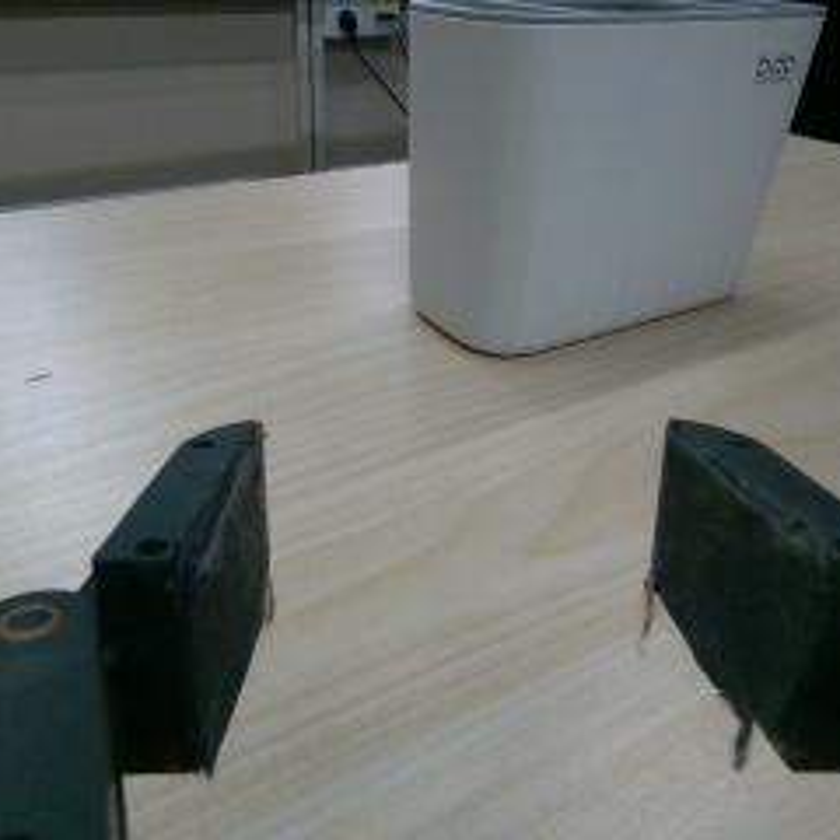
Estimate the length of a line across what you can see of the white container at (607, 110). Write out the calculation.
Actual span ≈ 14.1 cm
Edges: (411, 176), (771, 176)
Apparent span = 771 - 411 = 360 px
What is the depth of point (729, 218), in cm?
29.6
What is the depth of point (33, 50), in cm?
126.2
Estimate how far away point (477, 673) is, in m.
0.161
